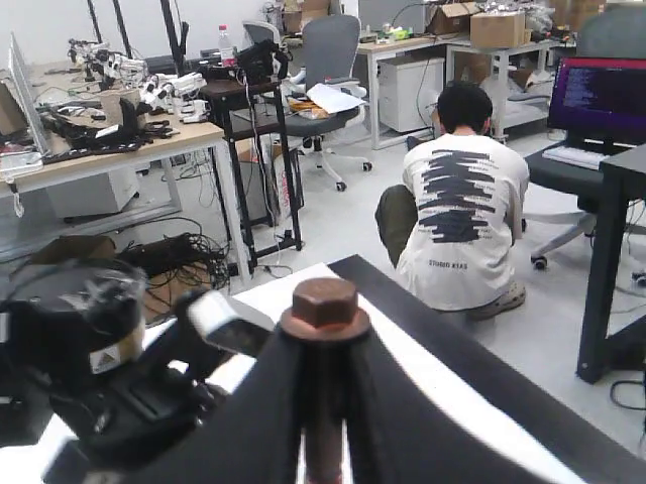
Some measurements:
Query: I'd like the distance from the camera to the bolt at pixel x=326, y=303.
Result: Roughly 10.1 centimeters
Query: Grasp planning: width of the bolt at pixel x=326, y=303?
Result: Roughly 1.4 centimeters
